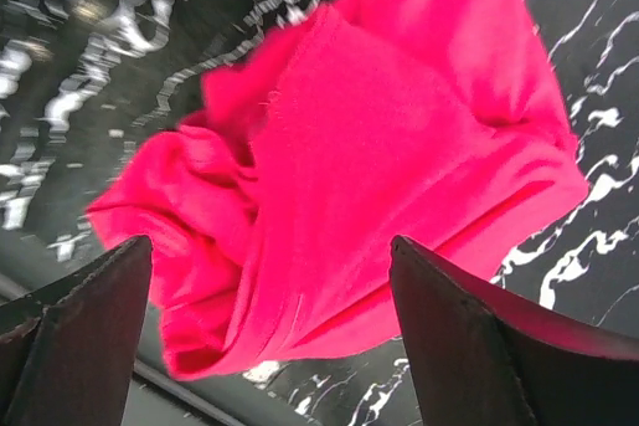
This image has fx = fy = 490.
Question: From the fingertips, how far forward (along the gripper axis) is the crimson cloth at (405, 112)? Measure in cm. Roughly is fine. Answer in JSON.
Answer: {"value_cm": 10}

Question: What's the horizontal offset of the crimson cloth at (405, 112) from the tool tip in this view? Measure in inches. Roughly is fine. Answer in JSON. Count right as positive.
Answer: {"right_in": 3}

